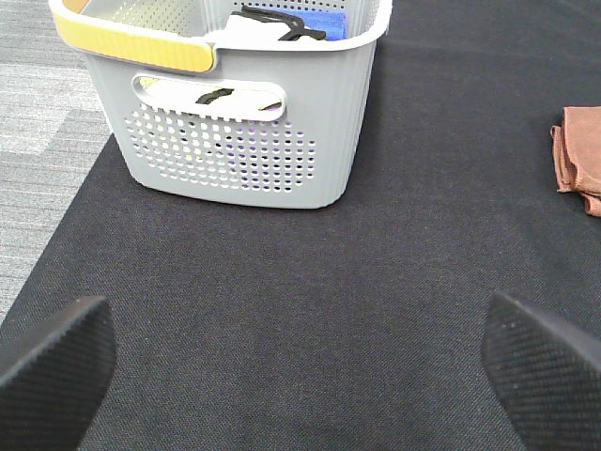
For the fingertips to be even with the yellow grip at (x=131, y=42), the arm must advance 24 cm.
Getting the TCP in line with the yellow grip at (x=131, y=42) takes 11 cm to the left and 6 cm up.
